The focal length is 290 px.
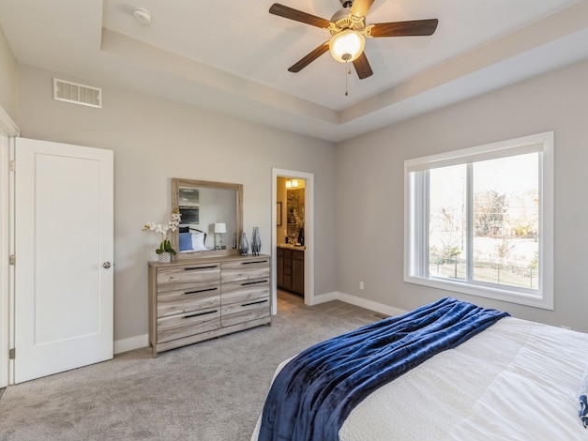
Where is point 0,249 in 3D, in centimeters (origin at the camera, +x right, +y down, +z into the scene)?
(-241, 24, 234)

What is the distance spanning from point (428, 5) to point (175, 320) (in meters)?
3.59

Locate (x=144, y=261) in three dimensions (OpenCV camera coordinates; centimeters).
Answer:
(-165, 45, 316)

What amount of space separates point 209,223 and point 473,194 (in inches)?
127

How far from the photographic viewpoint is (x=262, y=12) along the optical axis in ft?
7.36

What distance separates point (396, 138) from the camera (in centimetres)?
411

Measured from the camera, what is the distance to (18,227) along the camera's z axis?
94.6 inches

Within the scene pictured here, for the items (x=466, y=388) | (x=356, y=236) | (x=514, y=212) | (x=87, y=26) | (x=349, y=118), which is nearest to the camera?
(x=466, y=388)

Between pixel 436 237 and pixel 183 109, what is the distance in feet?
11.8

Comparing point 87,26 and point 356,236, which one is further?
point 356,236

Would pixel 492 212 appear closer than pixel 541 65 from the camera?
No

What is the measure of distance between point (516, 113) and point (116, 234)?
4342 mm

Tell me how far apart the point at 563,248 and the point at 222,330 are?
3.56 m

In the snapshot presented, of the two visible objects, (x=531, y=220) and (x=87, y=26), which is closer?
(x=87, y=26)

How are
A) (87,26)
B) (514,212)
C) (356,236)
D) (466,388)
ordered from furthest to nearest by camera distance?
(356,236), (514,212), (87,26), (466,388)

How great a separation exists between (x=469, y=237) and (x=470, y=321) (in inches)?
72.2

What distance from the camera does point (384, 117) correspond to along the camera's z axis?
3.88 meters

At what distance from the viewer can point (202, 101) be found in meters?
3.37

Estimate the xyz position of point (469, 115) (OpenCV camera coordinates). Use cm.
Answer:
(203, -121, 335)

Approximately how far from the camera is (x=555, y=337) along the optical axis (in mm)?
1741

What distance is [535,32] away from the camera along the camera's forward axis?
2.35 meters

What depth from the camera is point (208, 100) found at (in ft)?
10.9

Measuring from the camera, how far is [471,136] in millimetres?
3341
